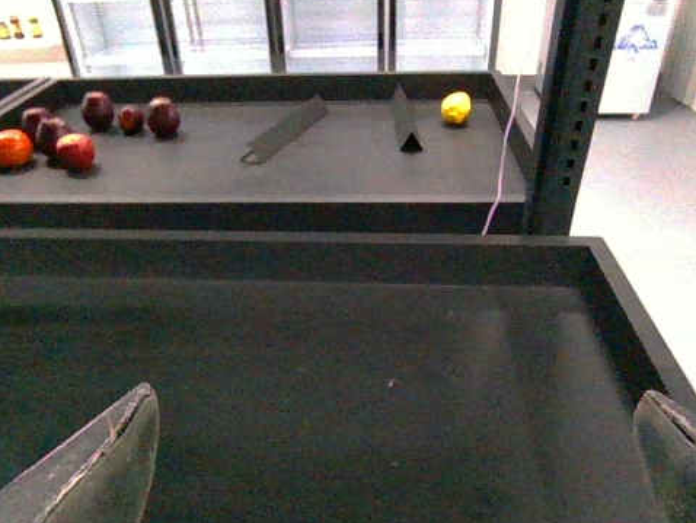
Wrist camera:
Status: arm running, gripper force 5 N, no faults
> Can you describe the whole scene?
A large, empty black tray fills the foreground, with another dark tray behind it holding some round, fruit-like items and flat dark strips. Behind them are bright cabinets with clear fronts, and a pale floor shows on the right.
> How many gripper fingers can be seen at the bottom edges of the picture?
Two gripper fingers can be seen.
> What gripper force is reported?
5 N
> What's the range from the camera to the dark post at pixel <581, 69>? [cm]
69 centimeters
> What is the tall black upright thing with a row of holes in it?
A metal shelf post
